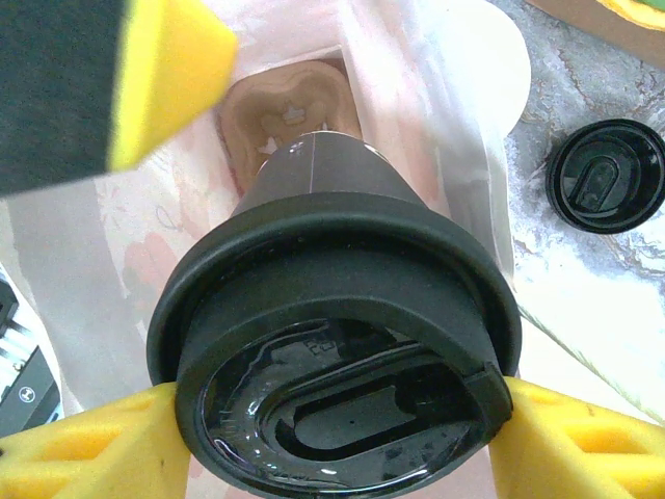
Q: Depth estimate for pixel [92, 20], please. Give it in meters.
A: 0.06
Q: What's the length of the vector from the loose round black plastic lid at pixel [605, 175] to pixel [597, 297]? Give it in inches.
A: 4
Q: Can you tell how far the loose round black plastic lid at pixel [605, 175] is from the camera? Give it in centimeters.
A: 33
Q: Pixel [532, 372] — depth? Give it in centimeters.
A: 38
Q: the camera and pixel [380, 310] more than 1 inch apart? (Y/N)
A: Y
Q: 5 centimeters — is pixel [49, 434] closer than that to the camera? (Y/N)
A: N
